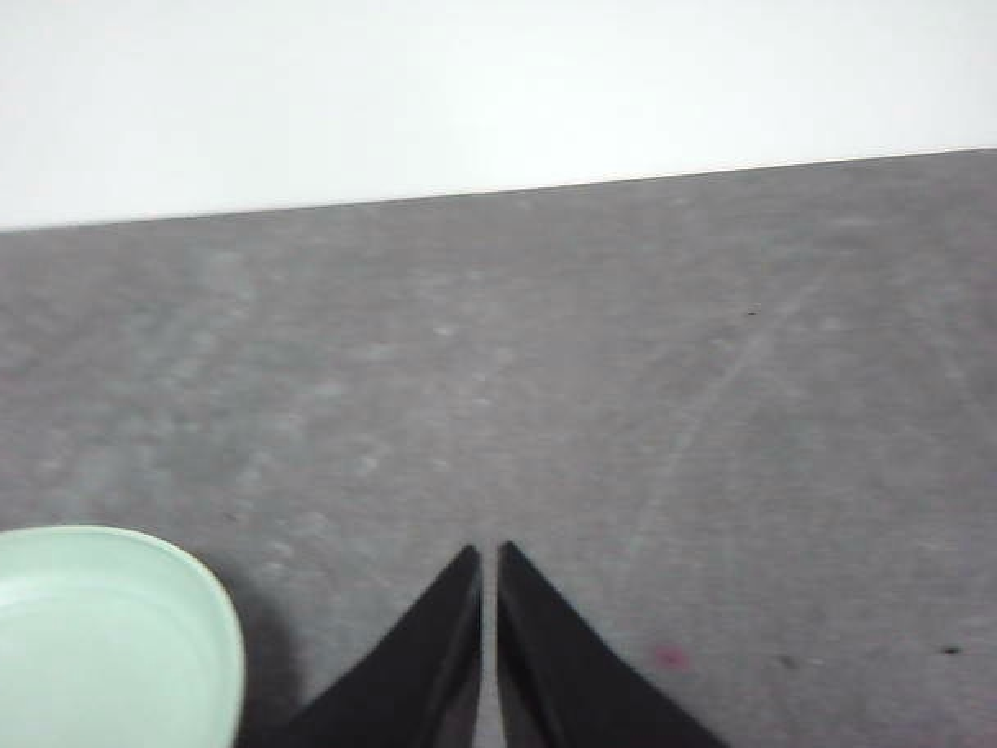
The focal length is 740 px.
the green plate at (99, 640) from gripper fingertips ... 22.0 centimetres
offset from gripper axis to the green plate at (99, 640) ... 14.4 centimetres to the left, 11.4 centimetres down
